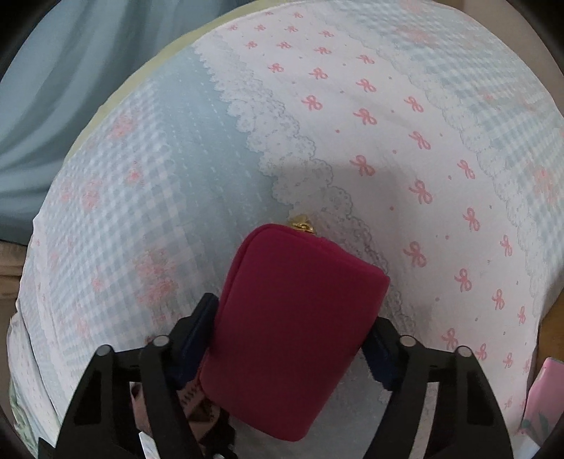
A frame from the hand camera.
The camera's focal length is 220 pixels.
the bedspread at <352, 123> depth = 5 inches
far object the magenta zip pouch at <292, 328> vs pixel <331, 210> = pixel <331, 210>
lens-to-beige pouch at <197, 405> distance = 4 inches
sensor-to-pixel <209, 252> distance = 5 inches
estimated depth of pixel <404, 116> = 4 inches
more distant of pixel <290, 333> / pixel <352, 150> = pixel <352, 150>
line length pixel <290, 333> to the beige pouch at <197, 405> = 4 inches
